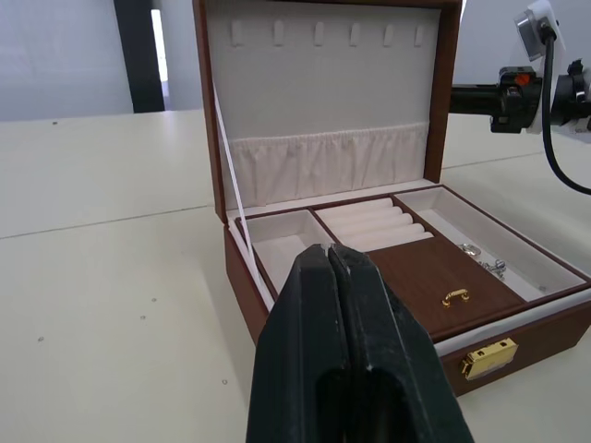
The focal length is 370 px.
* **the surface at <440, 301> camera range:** 23 centimeters
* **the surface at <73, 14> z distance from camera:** 71 centimeters
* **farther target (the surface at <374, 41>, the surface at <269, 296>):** The surface at <374, 41>
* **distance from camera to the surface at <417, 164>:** 39 centimeters
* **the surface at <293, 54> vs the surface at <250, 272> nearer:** The surface at <250, 272>
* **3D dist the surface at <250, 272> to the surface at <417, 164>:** 23 centimeters
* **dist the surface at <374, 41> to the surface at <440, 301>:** 23 centimeters
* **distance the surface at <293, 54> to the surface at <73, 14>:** 66 centimeters
